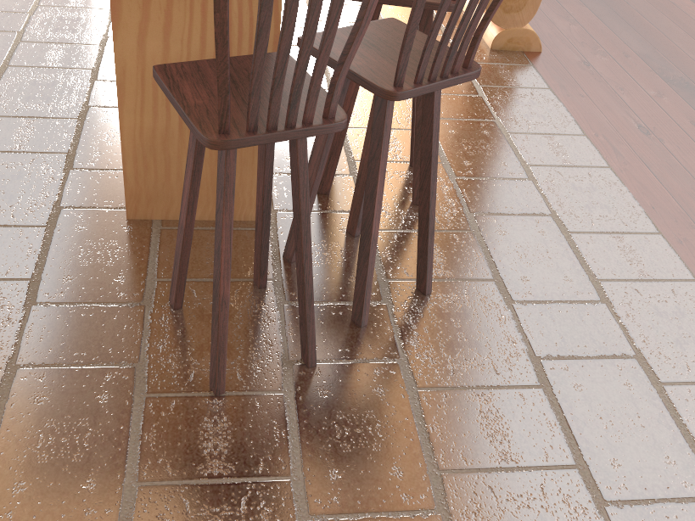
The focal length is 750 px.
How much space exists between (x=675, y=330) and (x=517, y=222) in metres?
0.74

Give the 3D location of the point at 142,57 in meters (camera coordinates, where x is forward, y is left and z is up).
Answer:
(2.44, 0.67, 0.67)

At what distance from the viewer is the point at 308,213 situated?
2.05 m

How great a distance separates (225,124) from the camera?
5.61 ft

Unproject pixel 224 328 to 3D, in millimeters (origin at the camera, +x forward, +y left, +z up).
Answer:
(2108, 346, -192)

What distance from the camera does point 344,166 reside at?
130 inches

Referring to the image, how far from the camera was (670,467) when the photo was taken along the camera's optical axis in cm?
222

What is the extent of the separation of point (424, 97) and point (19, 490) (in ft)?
5.15

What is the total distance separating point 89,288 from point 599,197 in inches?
86.0

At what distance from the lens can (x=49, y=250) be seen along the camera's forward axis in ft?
8.66

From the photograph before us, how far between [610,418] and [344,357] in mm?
836

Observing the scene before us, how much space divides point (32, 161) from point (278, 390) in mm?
1568

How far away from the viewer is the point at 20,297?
2.44m

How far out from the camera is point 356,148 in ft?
11.3

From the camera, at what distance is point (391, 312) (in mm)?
2596

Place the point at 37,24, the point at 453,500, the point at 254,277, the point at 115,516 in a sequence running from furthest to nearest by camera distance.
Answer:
the point at 37,24
the point at 254,277
the point at 453,500
the point at 115,516

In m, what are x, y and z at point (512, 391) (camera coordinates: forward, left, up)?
(2.38, -0.52, -0.41)

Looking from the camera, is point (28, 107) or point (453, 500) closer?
point (453, 500)

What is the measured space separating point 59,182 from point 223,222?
1344 mm

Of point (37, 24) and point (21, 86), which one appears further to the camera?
point (37, 24)

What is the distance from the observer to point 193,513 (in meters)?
1.91

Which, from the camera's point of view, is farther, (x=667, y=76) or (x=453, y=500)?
(x=667, y=76)

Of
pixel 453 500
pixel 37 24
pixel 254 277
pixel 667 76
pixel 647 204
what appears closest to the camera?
pixel 453 500
